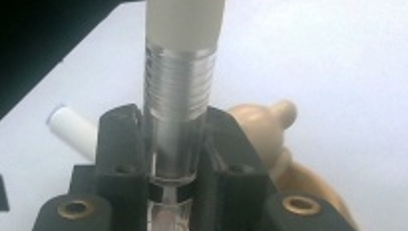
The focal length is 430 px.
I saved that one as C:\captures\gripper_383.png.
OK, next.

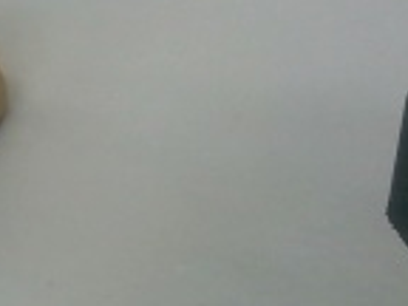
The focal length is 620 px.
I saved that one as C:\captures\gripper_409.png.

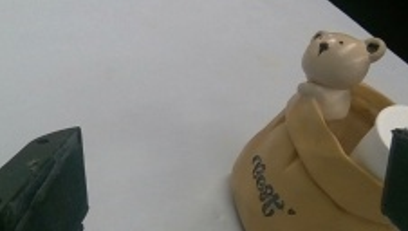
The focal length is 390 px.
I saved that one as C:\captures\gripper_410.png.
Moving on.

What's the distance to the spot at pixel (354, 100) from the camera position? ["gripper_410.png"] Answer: ~8.0 inches.
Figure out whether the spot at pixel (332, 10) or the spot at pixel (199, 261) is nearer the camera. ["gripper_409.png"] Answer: The spot at pixel (199, 261).
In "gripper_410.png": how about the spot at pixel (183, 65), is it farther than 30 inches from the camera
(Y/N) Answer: N.
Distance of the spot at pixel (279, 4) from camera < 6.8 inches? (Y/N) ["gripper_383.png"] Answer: N.
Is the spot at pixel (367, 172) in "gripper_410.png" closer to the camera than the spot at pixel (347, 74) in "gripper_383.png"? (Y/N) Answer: Y.
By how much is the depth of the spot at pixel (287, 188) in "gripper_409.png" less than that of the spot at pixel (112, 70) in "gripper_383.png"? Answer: 10.6 inches.
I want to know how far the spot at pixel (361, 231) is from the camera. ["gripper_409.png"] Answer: ~7.1 inches.
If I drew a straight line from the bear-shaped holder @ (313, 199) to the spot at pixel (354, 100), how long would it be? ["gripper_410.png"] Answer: ~2.7 inches.
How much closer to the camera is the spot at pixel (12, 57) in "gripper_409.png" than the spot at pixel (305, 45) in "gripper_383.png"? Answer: 3.8 inches.
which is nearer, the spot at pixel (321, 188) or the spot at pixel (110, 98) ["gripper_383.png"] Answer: The spot at pixel (321, 188).
